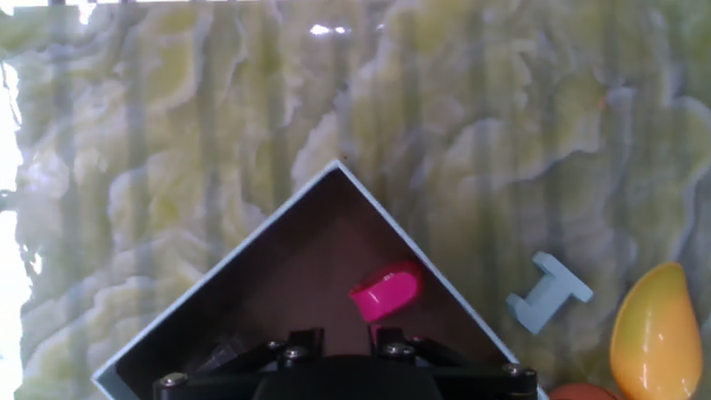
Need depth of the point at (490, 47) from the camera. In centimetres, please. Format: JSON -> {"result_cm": 30.7}
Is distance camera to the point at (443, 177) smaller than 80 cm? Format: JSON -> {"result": true}
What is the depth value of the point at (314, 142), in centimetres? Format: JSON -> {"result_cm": 30.4}
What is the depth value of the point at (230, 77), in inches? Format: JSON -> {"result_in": 11.8}
